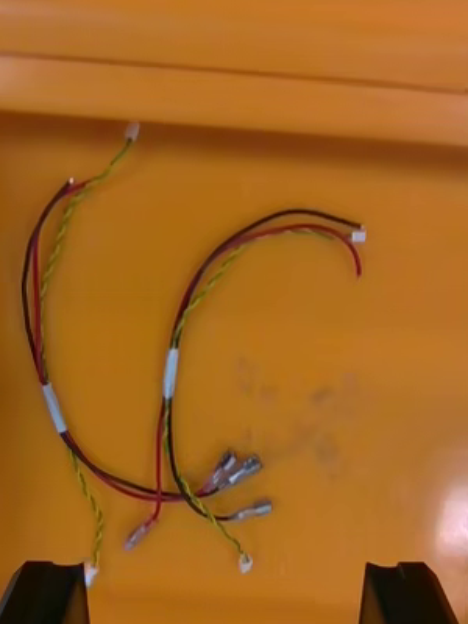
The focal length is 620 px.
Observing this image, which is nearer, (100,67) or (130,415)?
(100,67)

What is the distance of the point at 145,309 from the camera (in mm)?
264

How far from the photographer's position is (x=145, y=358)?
271 mm

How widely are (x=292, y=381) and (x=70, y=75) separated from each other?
0.523 ft

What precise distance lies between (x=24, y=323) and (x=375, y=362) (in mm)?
154

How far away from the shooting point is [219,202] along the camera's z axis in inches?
9.80

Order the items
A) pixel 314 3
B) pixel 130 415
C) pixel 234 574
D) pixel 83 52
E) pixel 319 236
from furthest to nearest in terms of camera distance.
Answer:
1. pixel 234 574
2. pixel 130 415
3. pixel 319 236
4. pixel 314 3
5. pixel 83 52

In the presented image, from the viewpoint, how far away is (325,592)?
0.312 metres

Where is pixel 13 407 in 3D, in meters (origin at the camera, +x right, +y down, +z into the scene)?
(-0.100, 0.043, 0.279)

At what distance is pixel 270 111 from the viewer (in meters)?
0.176

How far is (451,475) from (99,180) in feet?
0.679

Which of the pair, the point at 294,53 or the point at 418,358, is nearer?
the point at 294,53

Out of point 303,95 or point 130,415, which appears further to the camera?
point 130,415

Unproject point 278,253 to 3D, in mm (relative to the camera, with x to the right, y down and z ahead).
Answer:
(18, -24, 256)

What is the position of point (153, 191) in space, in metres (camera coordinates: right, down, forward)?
(-0.033, -0.049, 0.247)

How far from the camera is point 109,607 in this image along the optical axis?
12.40 inches

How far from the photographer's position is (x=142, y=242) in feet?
0.834

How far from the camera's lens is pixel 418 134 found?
0.178 metres

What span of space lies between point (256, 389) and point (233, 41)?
153mm

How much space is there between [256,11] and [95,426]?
0.616 feet

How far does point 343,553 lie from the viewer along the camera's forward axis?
305 millimetres

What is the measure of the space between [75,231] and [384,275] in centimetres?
13.0

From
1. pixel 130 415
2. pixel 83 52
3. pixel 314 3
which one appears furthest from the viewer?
pixel 130 415
